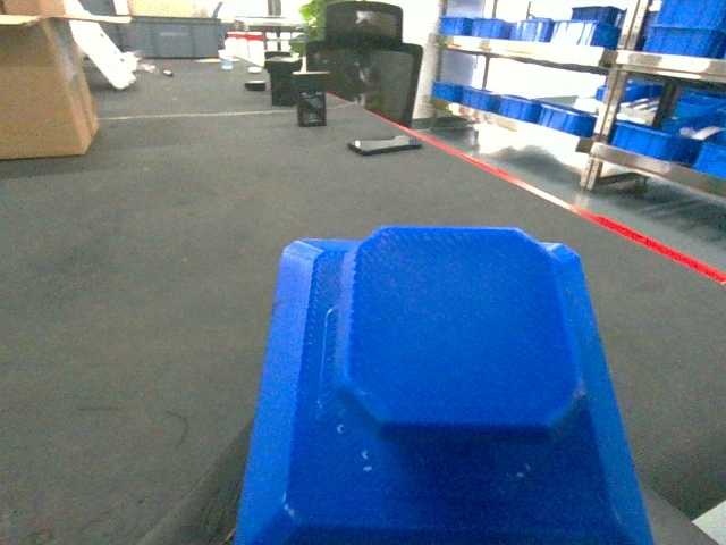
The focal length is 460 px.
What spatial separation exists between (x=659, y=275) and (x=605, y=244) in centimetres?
9.5

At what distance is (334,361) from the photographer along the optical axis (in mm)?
65

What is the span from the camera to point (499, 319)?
63 millimetres

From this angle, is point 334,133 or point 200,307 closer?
point 200,307

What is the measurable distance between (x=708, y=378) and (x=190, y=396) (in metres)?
0.47

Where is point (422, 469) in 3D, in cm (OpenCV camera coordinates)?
(0.7, 2.5, 6.1)

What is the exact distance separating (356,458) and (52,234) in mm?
727

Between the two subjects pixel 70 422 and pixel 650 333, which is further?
pixel 650 333

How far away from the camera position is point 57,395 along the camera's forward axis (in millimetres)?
377

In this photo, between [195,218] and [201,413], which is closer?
[201,413]

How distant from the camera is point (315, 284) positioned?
0.240 ft

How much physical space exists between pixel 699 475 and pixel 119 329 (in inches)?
20.48

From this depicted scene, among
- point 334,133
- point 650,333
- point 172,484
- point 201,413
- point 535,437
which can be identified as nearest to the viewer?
point 535,437

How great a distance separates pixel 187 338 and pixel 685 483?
43.7 cm

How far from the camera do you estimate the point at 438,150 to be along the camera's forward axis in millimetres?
1074

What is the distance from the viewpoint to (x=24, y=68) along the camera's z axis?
2.741 feet

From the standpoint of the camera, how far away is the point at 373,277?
0.216ft

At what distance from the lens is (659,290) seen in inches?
22.15

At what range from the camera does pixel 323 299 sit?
0.237ft

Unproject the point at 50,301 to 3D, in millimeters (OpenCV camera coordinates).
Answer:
(-346, 19, 492)

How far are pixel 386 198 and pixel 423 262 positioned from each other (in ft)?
2.46

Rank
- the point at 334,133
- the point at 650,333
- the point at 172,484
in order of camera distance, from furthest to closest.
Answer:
the point at 334,133
the point at 650,333
the point at 172,484

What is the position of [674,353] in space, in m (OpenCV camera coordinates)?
(0.302, 0.070, 0.456)
